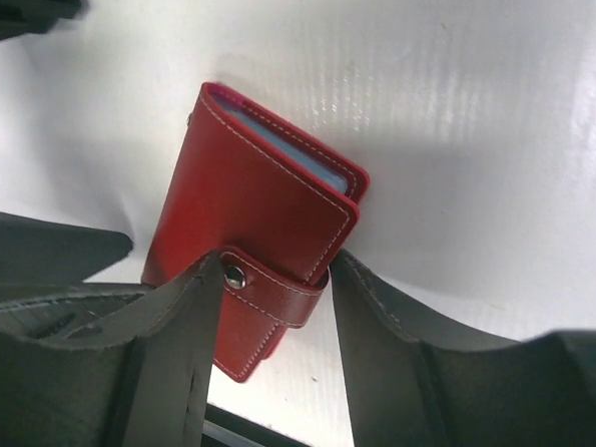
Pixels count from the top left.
Distance from the claw tips to the red wallet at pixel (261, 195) is estimated at 2.6 cm.
The remaining forward travel before the fingers are even with the grey credit card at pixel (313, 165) is 1.9 cm.
In this image, the grey credit card sits on the gripper's right.
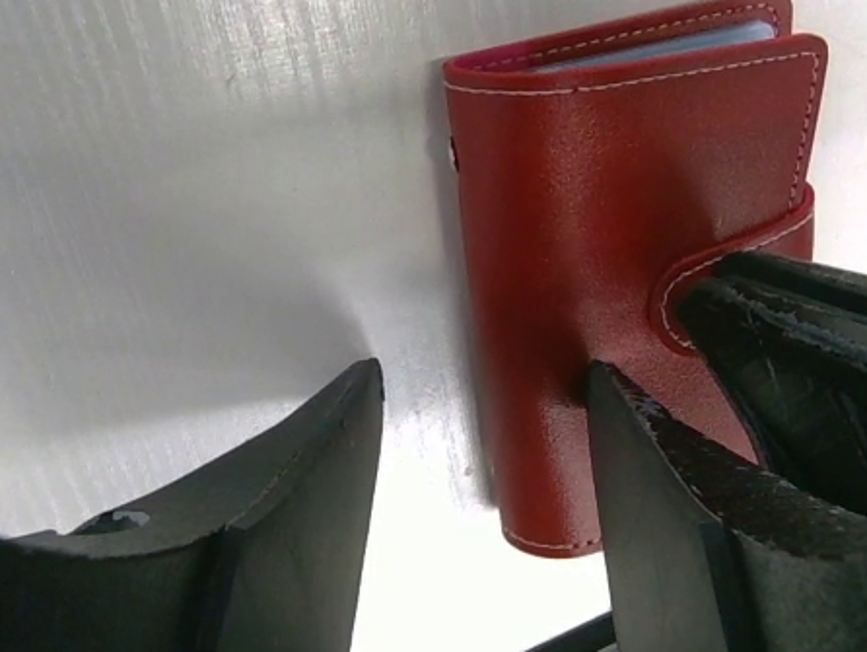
Distance from the claw tips to the red wallet is estimated at 5.4 cm.
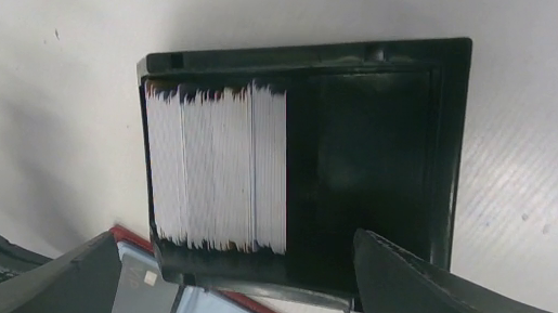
Distance from the claw tips to the grey credit card is estimated at 21.2 cm.
